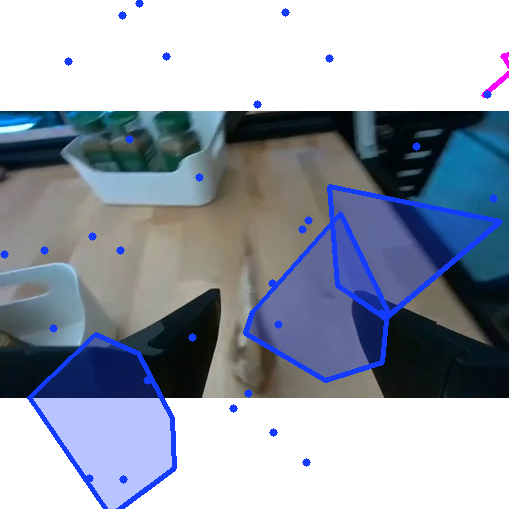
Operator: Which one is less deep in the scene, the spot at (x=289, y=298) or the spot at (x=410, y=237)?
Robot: spot at (x=289, y=298)
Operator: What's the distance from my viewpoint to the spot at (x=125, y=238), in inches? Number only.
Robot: 13.2
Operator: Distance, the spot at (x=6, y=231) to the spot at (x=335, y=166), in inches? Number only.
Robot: 19.6
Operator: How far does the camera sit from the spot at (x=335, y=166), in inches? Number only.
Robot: 16.5
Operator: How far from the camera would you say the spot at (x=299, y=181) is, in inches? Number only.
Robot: 15.6
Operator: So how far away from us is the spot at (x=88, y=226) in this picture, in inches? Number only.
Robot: 14.0
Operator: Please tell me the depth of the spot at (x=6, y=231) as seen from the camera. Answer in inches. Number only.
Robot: 14.2
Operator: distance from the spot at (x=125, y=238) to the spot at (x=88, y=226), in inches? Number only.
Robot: 2.6
